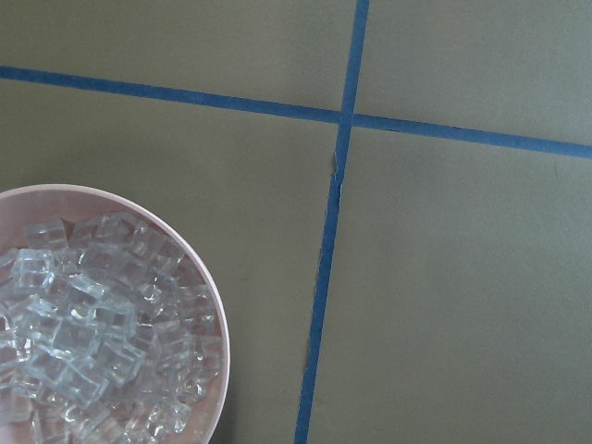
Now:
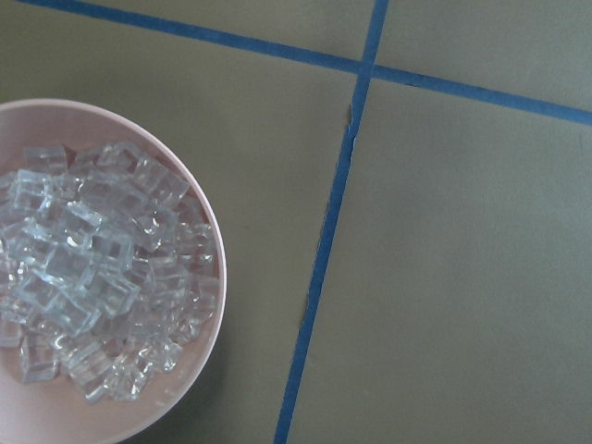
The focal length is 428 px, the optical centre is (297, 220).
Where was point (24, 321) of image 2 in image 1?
[34, 395]
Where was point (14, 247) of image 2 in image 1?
[20, 324]
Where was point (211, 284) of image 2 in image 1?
[214, 342]
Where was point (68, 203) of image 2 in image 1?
[70, 276]
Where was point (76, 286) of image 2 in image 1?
[83, 357]
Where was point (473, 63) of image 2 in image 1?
[447, 105]
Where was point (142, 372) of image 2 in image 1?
[153, 436]
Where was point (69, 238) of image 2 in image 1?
[74, 310]
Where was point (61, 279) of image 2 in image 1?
[68, 352]
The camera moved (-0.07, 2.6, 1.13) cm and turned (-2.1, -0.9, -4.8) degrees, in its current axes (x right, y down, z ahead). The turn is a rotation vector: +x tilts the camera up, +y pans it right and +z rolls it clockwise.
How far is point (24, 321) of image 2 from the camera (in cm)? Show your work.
In image 1: (34, 395)
Lens distortion: small
Without the rotation = (34, 395) rotated by (2.1, 0.9, 4.8) degrees = (34, 354)
Disparity in y = 354 − 321 = 33 px
Pixels from centre = 354 − 220 = 134 px
Depth = (focal length × move down − pixels from centre × move ahead) / disparity = (428 × 2.6 − 134 × 1.13) / 33 = (1112.8 − 151.42) / 33 = 961.38 / 33 = 29.1 cm
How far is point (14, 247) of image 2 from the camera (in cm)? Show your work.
In image 1: (20, 324)
Lens distortion: small
Without the rotation = (20, 324) rotated by (2.1, 0.9, 4.8) degrees = (24, 284)
Disparity in y = 284 − 247 = 37 px
Pixels from centre = 284 − 220 = 64 px
Depth = (focal length × move down − pixels from centre × move ahead) / disparity = (428 × 2.6 − 64 × 1.13) / 37 = (1112.8 − 72.32) / 37 = 1040.48 / 37 = 28.1 cm
